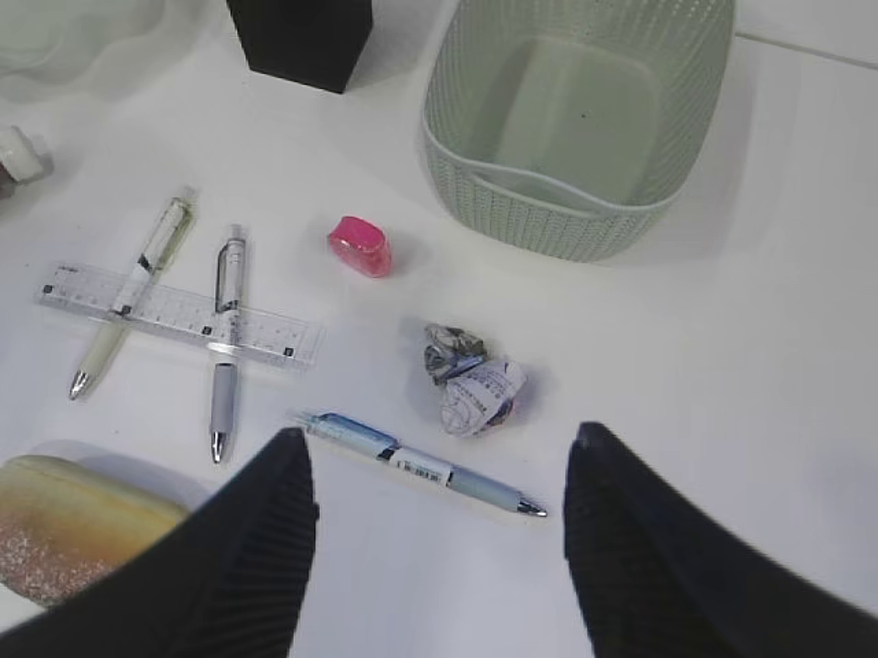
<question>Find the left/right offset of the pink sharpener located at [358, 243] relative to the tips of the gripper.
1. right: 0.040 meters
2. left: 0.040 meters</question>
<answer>2. left: 0.040 meters</answer>
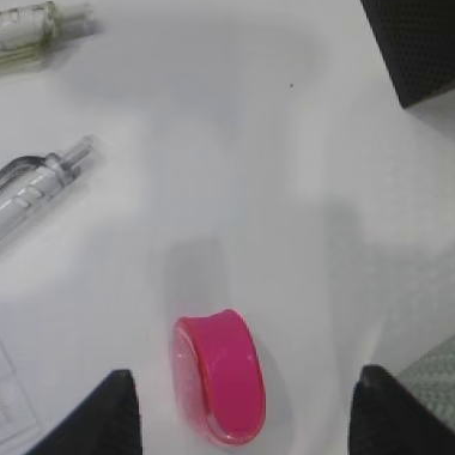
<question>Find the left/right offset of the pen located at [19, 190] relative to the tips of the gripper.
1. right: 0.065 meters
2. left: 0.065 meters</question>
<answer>2. left: 0.065 meters</answer>
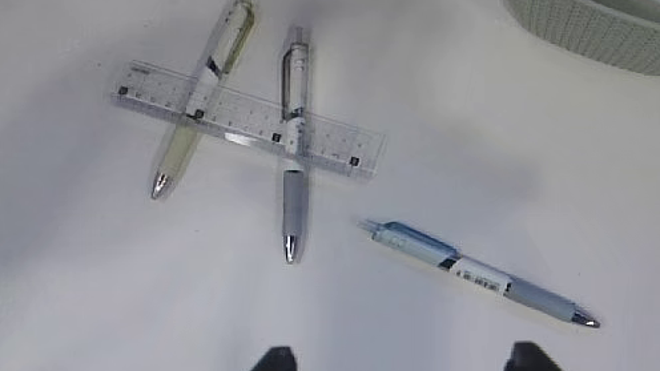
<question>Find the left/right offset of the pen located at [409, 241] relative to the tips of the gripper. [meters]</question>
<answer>Right: 0.012 meters</answer>
